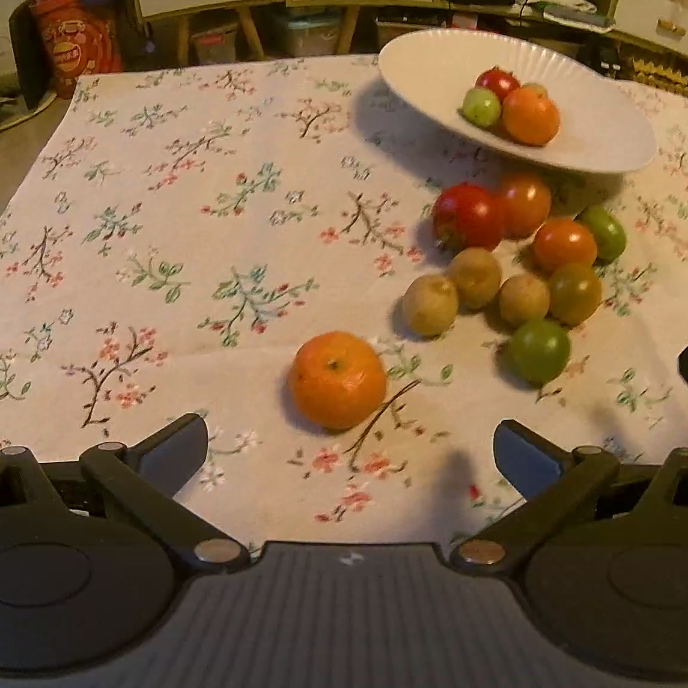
Approaching the lone mandarin at (x=338, y=378) to sweep it over to the red tomato at (x=468, y=215): come at it from the left or right, in camera terms? Return JSON.
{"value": "left"}
Which side of the frame, right or left, would you cut away to lose the red tomato at (x=468, y=215) while keeping the lone mandarin at (x=338, y=378)? Return JSON.
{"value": "right"}
